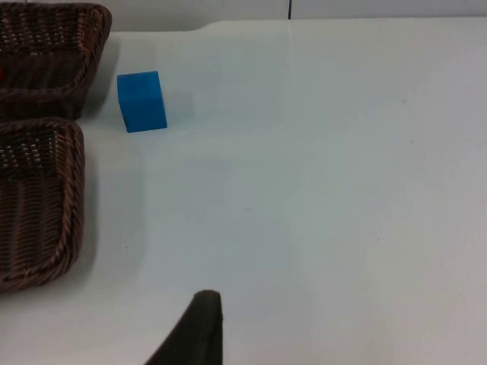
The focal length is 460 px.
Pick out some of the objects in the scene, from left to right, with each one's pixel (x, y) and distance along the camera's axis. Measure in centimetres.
brown wicker basket: [42, 161], 49.6 cm
brown wicker basket: [50, 54], 64.0 cm
blue cube: [140, 98], 52.9 cm

